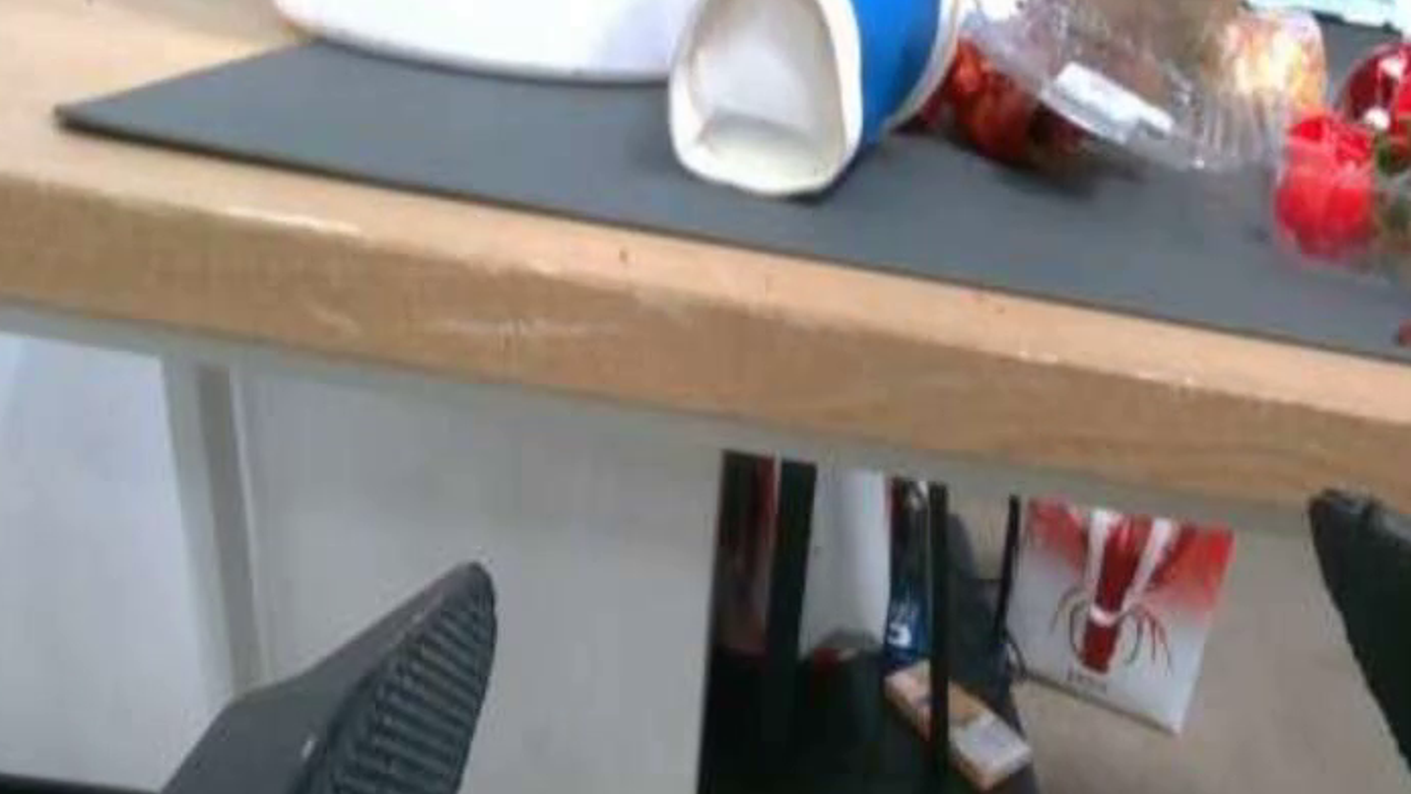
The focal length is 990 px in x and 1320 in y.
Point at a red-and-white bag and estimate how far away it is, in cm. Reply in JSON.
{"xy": [1115, 593], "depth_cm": 142.4}
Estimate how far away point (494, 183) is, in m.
0.241
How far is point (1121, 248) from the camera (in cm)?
29.1
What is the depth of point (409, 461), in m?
0.898
